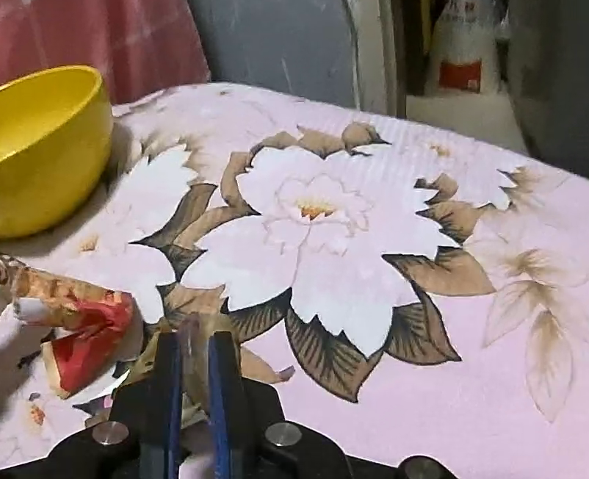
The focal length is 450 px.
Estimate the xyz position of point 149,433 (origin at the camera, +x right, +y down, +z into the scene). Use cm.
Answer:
(-2.6, 3.8, 7.8)

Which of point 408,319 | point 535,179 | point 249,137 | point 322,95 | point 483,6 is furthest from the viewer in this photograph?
point 483,6

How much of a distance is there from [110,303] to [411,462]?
0.429 ft

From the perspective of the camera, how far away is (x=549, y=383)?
0.125 metres

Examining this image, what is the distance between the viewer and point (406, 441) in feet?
0.414

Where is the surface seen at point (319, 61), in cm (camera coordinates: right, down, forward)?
(4.3, -24.4, 59.6)

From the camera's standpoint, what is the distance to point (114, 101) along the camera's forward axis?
433 millimetres

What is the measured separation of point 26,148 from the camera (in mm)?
185

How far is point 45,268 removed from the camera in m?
0.214

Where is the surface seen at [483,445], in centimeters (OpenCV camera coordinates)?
(6.0, 6.0, 11.8)

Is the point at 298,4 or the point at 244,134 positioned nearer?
the point at 244,134

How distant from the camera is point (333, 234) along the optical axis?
180mm

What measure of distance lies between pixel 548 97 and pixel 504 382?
977mm

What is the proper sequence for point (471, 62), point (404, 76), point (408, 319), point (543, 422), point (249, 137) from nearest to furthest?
point (543, 422), point (408, 319), point (249, 137), point (404, 76), point (471, 62)

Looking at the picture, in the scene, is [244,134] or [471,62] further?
[471,62]

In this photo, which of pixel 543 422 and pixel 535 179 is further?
pixel 535 179

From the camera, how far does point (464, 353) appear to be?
0.457 feet

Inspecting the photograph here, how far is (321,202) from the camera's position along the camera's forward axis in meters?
0.191

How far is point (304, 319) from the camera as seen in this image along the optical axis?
6.48 inches

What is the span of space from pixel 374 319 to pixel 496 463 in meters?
0.067

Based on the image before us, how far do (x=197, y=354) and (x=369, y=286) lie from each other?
0.066m

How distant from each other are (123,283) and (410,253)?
0.125 m

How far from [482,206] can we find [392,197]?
4.0 centimetres
